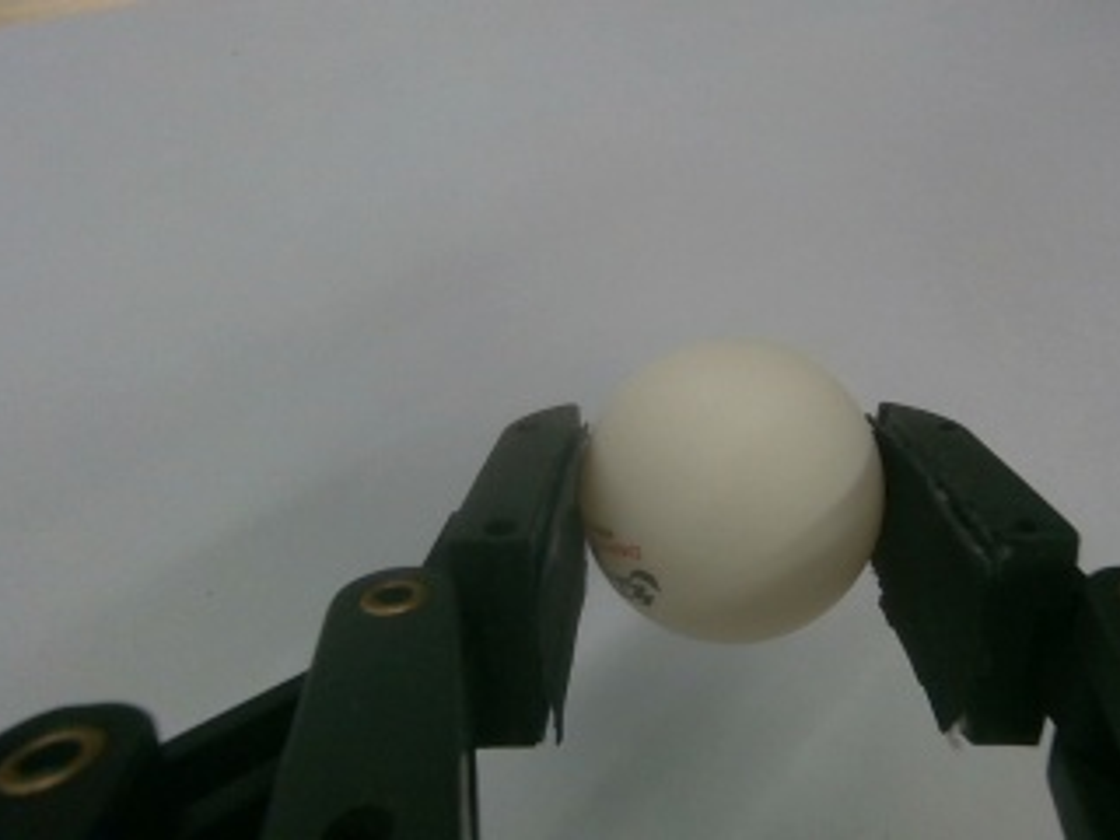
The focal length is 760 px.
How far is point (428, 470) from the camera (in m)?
0.17
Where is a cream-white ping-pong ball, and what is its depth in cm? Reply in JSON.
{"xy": [729, 491], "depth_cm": 7.1}
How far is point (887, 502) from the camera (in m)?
0.09
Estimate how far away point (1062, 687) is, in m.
0.07
